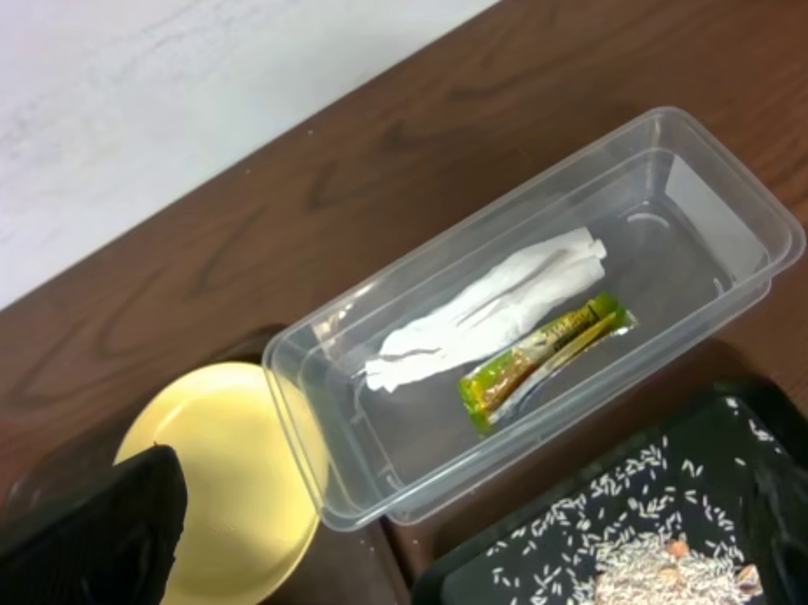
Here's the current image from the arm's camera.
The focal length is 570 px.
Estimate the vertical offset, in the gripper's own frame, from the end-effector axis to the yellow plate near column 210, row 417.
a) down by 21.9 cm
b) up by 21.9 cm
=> a
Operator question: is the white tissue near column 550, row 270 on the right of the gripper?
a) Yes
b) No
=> a
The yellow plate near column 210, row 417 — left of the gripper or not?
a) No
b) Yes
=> b
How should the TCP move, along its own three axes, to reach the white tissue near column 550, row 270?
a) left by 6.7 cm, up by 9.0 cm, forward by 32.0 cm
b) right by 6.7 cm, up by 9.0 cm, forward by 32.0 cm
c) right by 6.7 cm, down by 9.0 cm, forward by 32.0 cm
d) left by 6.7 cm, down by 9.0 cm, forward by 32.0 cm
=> c
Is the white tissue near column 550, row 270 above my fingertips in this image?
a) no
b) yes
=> b
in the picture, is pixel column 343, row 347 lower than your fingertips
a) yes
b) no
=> b
